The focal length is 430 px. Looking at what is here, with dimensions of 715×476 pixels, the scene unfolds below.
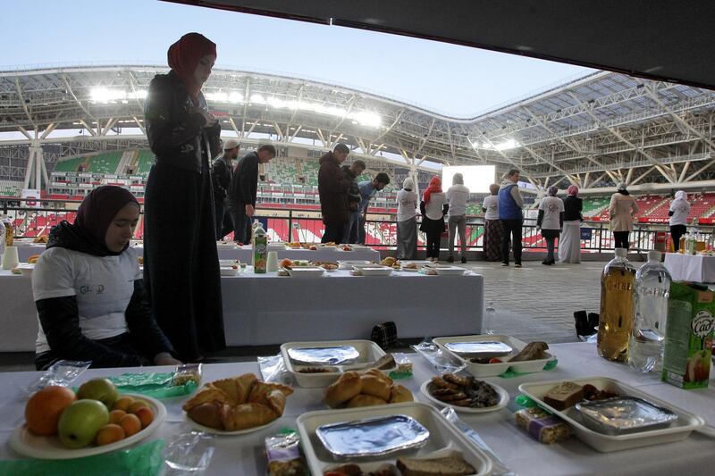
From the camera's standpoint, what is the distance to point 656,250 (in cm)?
114

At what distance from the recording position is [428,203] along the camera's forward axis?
748cm

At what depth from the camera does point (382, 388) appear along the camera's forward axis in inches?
30.6

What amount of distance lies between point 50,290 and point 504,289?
487 centimetres

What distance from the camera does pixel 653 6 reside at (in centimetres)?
190

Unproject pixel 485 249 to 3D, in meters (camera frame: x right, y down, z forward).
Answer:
(2.69, 0.24, 8.98)

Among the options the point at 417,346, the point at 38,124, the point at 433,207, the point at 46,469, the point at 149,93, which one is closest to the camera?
the point at 46,469

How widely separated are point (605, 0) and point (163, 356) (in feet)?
7.61

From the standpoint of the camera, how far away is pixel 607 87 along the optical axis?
2127cm

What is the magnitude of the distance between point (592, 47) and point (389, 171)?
2928cm

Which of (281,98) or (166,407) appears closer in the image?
(166,407)

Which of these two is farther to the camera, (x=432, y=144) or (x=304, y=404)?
(x=432, y=144)

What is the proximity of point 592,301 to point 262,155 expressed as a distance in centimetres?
393

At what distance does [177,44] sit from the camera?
6.13ft

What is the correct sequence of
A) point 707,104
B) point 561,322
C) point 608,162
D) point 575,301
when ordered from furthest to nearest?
point 608,162
point 707,104
point 575,301
point 561,322

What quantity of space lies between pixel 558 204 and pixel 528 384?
8.28 meters

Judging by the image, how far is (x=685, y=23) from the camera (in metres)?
2.02

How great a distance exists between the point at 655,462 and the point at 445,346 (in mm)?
536

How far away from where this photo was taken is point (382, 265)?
119 inches

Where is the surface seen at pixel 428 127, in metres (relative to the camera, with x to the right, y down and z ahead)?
(4.70, -7.34, 28.31)

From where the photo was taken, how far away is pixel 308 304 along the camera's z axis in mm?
2621

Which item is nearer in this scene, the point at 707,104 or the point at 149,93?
the point at 149,93

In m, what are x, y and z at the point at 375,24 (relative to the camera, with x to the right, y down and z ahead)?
(0.09, -1.08, 2.17)
